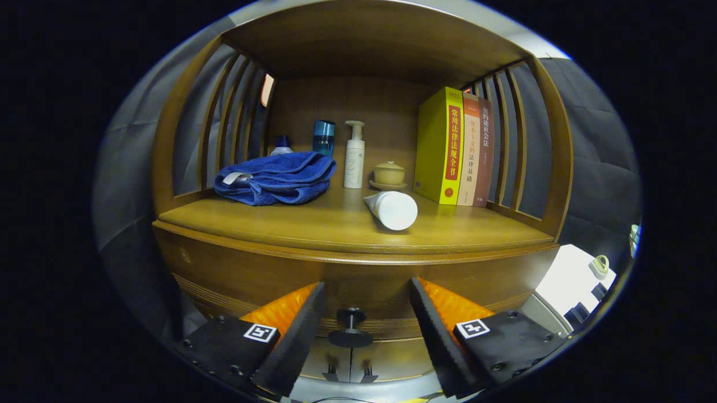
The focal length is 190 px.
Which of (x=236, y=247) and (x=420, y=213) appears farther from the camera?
(x=420, y=213)

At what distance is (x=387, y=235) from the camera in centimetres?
16.8

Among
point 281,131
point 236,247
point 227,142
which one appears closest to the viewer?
point 236,247

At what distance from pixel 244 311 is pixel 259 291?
5.3cm

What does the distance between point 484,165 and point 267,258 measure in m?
0.402

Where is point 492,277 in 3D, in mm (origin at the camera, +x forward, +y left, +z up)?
(139, -132, -85)

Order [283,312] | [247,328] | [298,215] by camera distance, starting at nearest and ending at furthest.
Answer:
[247,328]
[283,312]
[298,215]

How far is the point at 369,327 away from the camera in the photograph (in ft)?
0.470

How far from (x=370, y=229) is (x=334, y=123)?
361 mm

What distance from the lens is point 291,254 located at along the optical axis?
0.135m

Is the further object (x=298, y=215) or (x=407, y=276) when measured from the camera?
(x=298, y=215)

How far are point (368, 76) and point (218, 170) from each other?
461mm

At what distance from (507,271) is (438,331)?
0.440 feet

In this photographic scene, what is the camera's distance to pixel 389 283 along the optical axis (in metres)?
0.137

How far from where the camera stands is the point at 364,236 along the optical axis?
6.33 inches

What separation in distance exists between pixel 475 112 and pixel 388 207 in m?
0.322

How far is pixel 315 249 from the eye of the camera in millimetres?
144

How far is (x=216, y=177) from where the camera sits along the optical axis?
248 millimetres

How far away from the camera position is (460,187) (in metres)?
0.334

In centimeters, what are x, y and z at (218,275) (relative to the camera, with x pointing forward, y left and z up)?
(13.7, 14.2, -8.2)

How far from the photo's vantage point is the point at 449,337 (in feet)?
0.199

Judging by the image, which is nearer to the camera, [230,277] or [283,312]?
[283,312]

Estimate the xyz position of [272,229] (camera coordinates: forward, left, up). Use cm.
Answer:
(15.9, 7.9, -2.9)
